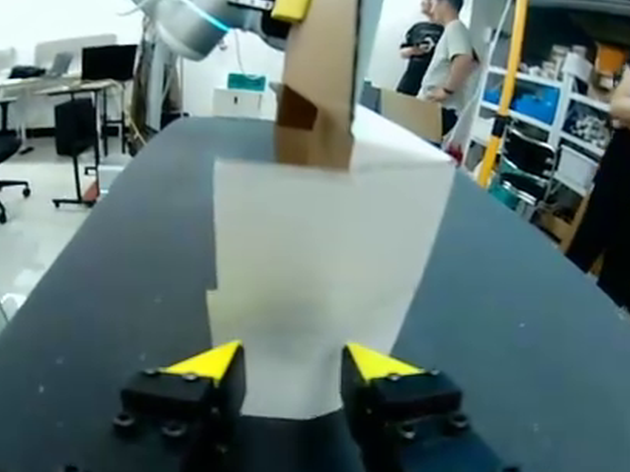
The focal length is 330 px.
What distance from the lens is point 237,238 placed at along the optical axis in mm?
97

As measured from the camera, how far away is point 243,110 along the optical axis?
105.37 inches

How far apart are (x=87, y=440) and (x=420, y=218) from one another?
0.182 m

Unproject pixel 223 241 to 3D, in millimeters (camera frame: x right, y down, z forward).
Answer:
(-28, 2, 96)

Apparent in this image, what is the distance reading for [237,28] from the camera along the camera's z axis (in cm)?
43.2

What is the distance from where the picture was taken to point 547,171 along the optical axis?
1226 mm

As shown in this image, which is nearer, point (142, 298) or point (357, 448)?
point (357, 448)

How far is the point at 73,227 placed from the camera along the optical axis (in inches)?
55.75

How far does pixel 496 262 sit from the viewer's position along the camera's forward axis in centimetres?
36.2

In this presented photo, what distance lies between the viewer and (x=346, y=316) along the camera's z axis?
12.5 cm

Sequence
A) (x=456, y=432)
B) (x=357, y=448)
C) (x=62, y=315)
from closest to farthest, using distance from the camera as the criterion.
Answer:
(x=456, y=432) → (x=357, y=448) → (x=62, y=315)

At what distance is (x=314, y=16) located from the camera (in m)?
0.159

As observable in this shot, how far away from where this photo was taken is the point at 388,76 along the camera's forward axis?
3.189 meters

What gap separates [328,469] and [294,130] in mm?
271

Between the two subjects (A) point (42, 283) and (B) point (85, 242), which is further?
(B) point (85, 242)

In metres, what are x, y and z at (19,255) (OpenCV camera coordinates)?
(-1.447, 0.121, 1.097)

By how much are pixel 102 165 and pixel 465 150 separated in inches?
132.59

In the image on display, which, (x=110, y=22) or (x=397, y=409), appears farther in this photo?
(x=110, y=22)

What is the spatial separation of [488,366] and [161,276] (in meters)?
0.260

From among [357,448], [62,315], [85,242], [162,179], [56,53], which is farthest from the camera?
[56,53]

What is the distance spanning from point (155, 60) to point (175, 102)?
39.1 centimetres

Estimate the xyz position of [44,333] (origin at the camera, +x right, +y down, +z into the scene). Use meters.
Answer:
(-0.170, 0.066, 0.145)

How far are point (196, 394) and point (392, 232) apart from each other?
3.23 inches
